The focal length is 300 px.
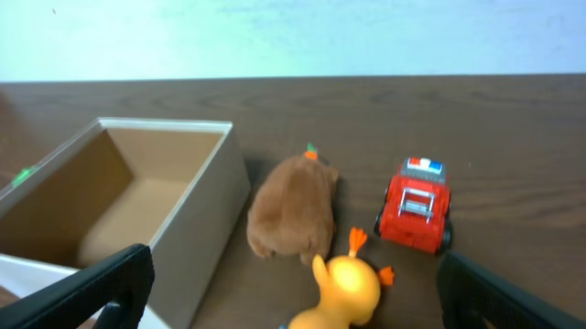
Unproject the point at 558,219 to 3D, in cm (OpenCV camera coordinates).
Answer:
(27.5, 5.8, 30.2)

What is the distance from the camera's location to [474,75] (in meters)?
0.541

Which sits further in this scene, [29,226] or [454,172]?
[454,172]

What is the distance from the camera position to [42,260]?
30.9cm

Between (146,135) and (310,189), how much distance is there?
22.0 centimetres

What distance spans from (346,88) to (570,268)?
1.333 ft

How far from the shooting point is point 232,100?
0.581 metres

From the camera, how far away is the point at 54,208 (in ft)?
1.040

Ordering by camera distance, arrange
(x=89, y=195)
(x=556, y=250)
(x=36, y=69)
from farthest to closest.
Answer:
(x=36, y=69) → (x=89, y=195) → (x=556, y=250)

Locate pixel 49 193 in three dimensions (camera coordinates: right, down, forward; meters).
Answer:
(-0.254, 0.032, 0.311)

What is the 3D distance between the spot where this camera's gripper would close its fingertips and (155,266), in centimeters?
16.0

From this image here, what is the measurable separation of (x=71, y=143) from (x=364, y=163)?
0.354m

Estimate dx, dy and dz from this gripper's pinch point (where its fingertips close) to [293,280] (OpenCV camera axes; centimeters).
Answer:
(0.3, 7.9, 19.4)

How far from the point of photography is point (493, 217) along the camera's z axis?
0.313 metres

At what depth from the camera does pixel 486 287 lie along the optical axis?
70 millimetres

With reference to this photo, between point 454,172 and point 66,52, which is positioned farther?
point 66,52

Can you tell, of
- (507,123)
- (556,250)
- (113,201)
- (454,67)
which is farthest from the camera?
(454,67)

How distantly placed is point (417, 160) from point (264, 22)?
422 mm

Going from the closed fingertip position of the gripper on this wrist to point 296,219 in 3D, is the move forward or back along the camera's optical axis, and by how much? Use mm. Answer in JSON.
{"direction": "forward", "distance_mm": 172}

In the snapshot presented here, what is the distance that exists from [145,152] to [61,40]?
0.545m

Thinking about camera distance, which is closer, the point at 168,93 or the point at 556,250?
the point at 556,250

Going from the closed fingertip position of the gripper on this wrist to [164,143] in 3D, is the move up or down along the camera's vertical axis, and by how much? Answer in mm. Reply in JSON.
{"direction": "up", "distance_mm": 60}

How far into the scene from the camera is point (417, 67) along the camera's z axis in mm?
560

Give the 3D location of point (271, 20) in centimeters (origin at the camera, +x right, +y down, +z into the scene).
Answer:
(-3.6, -27.2, 56.2)

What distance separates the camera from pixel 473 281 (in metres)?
0.074

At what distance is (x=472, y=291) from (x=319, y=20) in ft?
1.817

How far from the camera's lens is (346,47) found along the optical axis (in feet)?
1.860
